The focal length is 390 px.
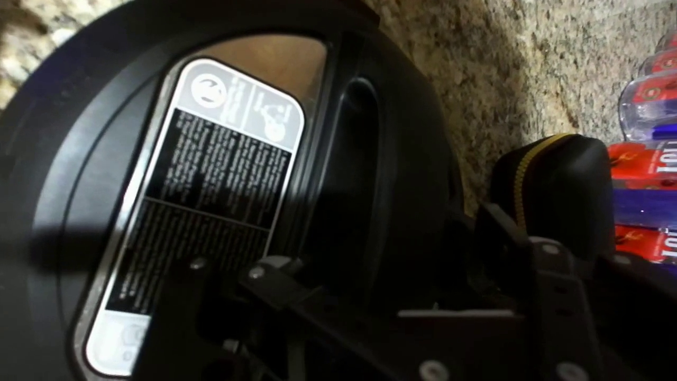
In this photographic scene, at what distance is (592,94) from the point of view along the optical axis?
387 millimetres

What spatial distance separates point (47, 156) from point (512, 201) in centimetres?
25.7

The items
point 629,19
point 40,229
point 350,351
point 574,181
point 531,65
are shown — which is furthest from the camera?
point 629,19

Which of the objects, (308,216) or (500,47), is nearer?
(308,216)

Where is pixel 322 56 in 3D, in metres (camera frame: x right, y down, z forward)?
(-0.007, -0.051, 0.147)

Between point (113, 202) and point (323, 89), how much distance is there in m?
0.079

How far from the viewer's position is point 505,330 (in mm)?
90

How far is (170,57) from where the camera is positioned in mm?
121

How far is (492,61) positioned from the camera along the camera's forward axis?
288mm

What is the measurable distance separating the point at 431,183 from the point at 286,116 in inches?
2.18

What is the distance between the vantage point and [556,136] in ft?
0.951

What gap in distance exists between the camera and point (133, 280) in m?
0.113

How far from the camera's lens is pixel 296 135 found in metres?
0.138

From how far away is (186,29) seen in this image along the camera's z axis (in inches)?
4.91

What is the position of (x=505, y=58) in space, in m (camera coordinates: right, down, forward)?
(0.127, -0.102, 0.298)

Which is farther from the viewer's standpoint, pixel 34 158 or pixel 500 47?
pixel 500 47

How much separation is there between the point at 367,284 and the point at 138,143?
7.8 centimetres
